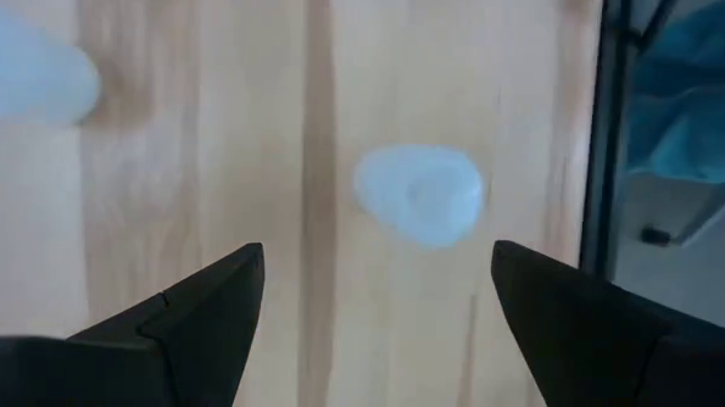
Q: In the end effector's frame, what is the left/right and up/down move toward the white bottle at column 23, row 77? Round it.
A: 0.10 m to the left / 0.05 m up
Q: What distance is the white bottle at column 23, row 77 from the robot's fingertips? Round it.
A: Roughly 0.11 m
